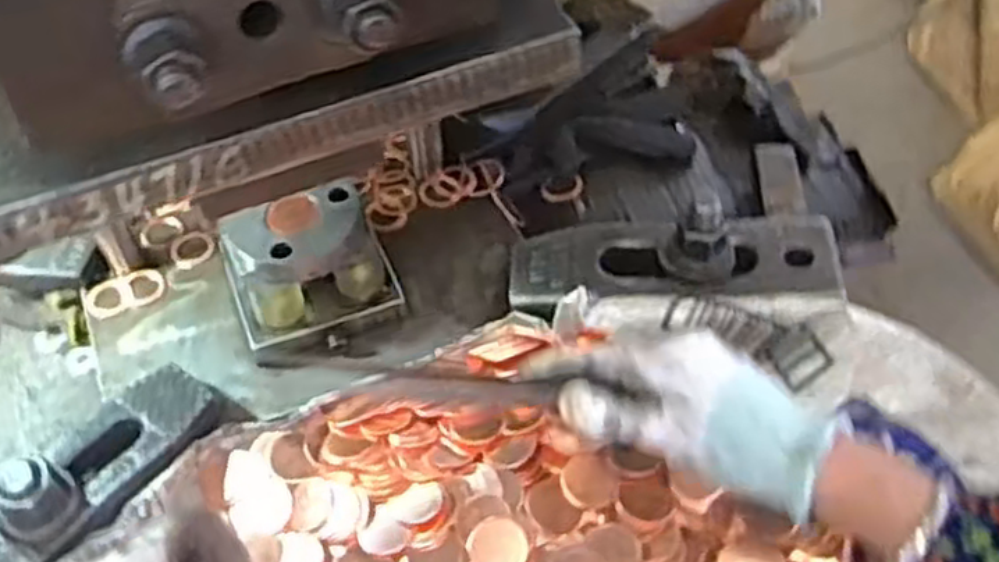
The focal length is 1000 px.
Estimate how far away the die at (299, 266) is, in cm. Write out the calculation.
Edge pixels: (232, 296), (383, 248)
Actual span ≈ 9.7 cm
Apparent span = √((383 − 232)² + (296 − 248)²) = 158 px
Distance = focal length × actual span / apparent span = 1000 × 9.7 / 158 = 61.4 cm
